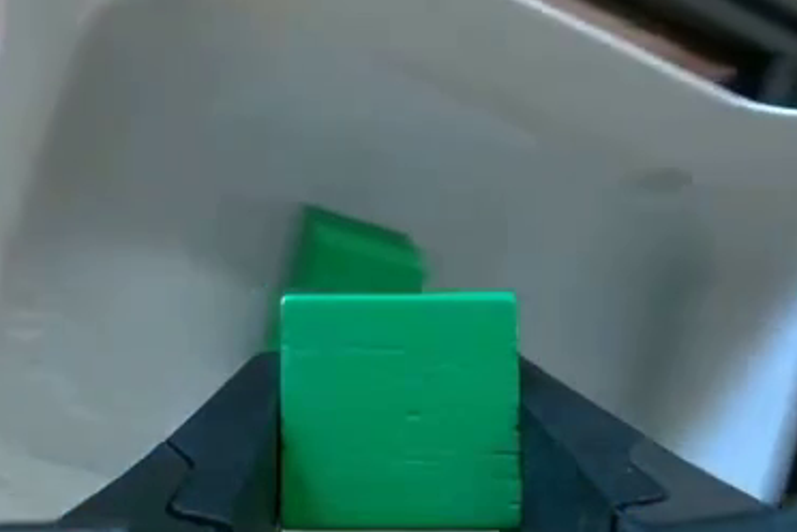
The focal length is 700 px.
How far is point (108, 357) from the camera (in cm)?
17.8
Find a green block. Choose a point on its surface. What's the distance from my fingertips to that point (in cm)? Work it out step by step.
Where the fingertips would meet: at (383, 381), depth ≈ 10.9 cm
Green block: at (399, 359), depth ≈ 8.8 cm
Forward = object depth - fingertip depth = 8.8 - 10.9 = -2.1 cm
Right of the fingertips ≈ 0.0 cm
Down from the fingertips ≈ -0.6 cm
Straight-line distance = sqrt(forward^2 + right^2 + down^2) = sqrt((-2.1)^2 + 0.0^2 + (-0.6)^2) = 2.2 cm
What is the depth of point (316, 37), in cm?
18.2
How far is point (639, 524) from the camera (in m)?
0.060
